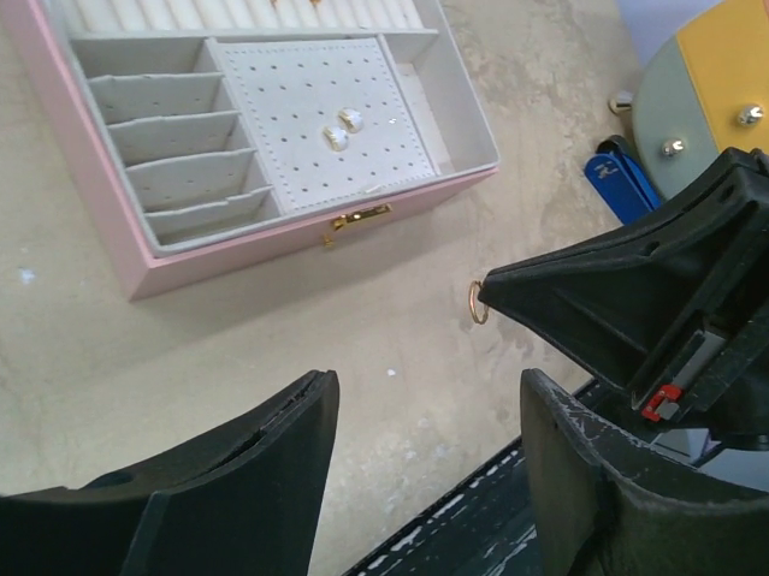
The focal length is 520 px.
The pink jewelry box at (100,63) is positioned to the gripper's left.
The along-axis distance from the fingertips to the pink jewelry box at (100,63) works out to 15.0 cm.
